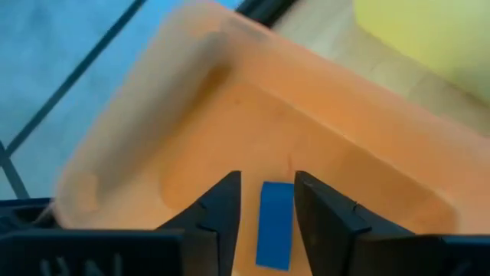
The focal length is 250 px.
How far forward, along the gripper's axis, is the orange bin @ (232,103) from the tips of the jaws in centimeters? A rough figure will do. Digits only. 8
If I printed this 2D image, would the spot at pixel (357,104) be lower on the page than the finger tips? no
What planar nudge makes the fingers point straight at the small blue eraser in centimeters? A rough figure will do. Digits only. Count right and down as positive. (1, 5)
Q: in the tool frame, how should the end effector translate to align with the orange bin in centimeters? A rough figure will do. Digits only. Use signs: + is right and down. (-2, -2)
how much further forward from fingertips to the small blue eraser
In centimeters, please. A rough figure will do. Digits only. 2
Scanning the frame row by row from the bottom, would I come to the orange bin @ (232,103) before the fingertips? no
